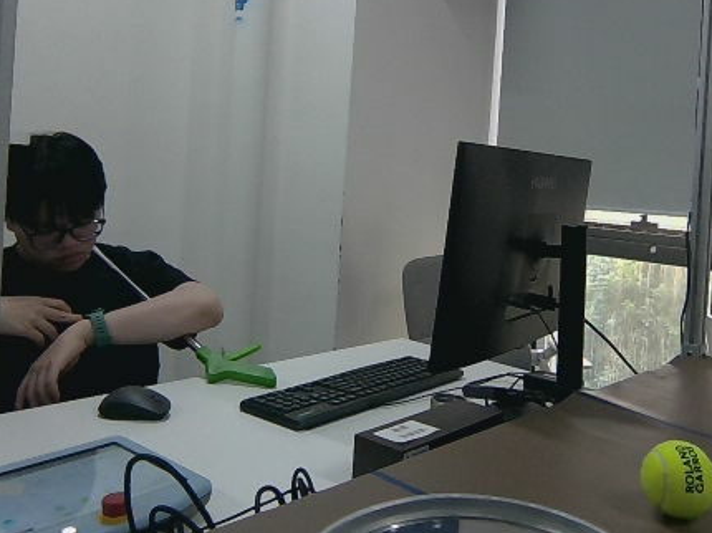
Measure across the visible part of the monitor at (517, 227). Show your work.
Actual span ≈ 31.4 cm
Endpoints: (506, 351), (524, 151)
Span in the image = √((524 - 506)² + (351 - 151)²) = 201 px
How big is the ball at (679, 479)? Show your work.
Actual span ≈ 6.5 cm
Endpoints: (655, 504), (705, 454)
Span in the image = √((705 - 655)² + (504 - 454)²) = 71 px
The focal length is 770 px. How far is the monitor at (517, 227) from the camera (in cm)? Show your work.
Distance from the camera = focal length · actual span / span in the image = 770 · 31.4 / 201 = 120.3 cm
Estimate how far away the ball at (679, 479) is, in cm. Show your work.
Distance from the camera = focal length · actual span / span in the image = 770 · 6.5 / 71 = 70.5 cm
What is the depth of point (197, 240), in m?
2.72
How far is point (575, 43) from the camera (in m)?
2.97
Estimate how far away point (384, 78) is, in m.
2.61
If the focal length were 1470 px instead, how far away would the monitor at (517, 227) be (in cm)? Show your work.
Distance from the camera = focal length · actual span / span in the image = 1470 · 31.4 / 201 = 229.6 cm
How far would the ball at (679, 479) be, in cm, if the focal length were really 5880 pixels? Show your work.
Distance from the camera = focal length · actual span / span in the image = 5880 · 6.5 / 71 = 538.3 cm
